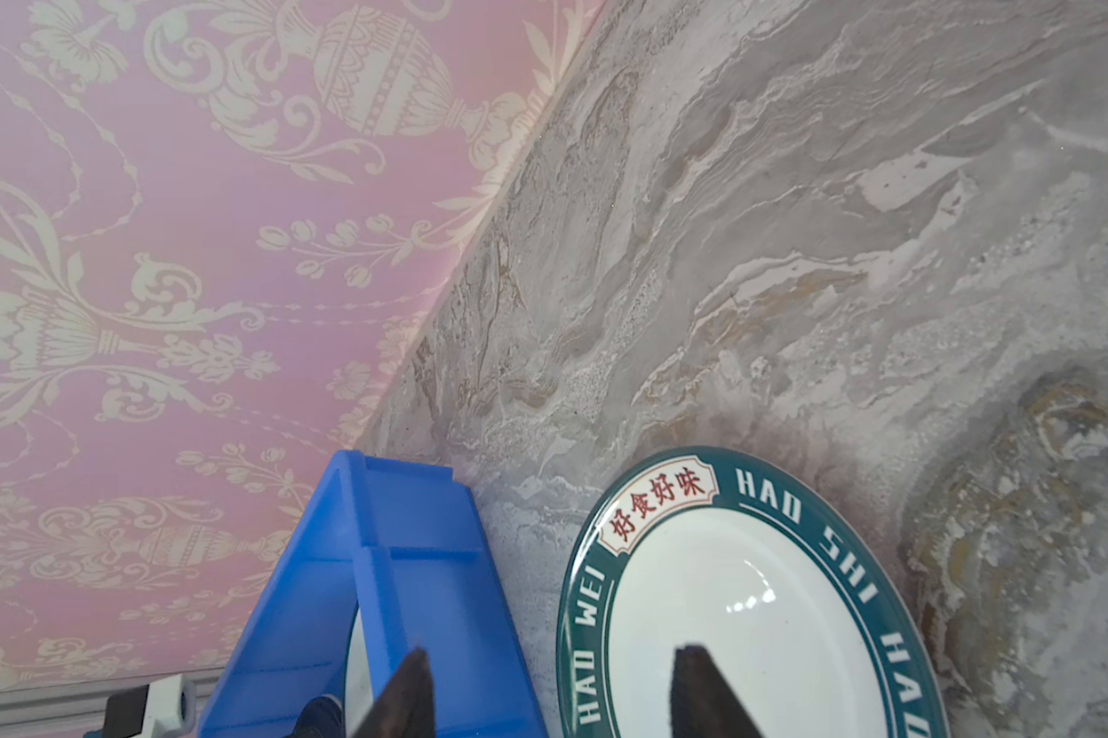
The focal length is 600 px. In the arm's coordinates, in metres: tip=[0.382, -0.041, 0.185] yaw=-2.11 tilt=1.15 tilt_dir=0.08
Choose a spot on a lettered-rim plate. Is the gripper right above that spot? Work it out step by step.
Lettered-rim plate: pixel (754, 652)
Where the gripper would land: (963, 631)
Error right in the image ≈ -0.077 m
Error up in the image ≈ -0.010 m
Image right, in the arm's axes = (cos(yaw), sin(yaw)) = (cos(-2.11), sin(-2.11)) = (-0.513, -0.858)
Image up, in the arm's axes = (-sin(yaw), cos(yaw)) = (0.858, -0.513)
Move = error right * image right + error up * image up = -0.077 * (-0.513, -0.858) + (-0.010) * (0.858, -0.513) = (0.031, 0.071) m
Goal = tip + move = (0.382, -0.041) + (0.031, 0.071) = (0.413, 0.030) m
Length of the move = sqrt(0.031^2 + 0.071^2) = 0.077 m
Lined up (within 0.02 m)? 0.077 >= 0.02, so no
